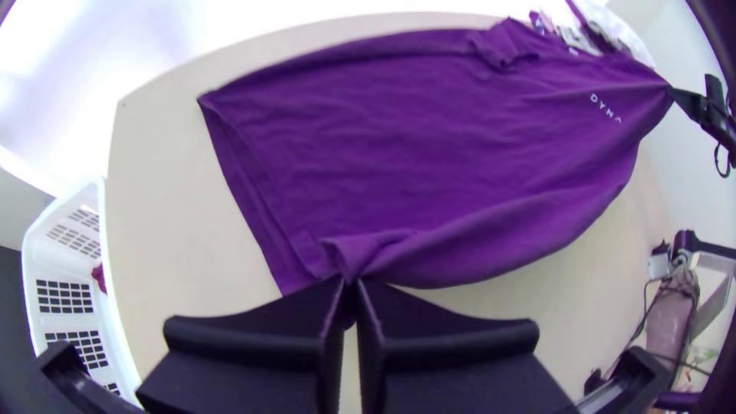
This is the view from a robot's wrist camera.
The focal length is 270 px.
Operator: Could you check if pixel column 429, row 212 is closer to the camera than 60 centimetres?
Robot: Yes
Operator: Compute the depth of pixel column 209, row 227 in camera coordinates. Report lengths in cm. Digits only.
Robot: 26.2
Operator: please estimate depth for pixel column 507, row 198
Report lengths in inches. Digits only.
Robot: 10.8
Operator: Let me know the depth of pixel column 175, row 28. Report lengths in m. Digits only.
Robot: 0.292
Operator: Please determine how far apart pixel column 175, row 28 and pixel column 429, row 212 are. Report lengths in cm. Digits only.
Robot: 49.2
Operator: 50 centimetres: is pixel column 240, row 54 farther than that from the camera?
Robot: No
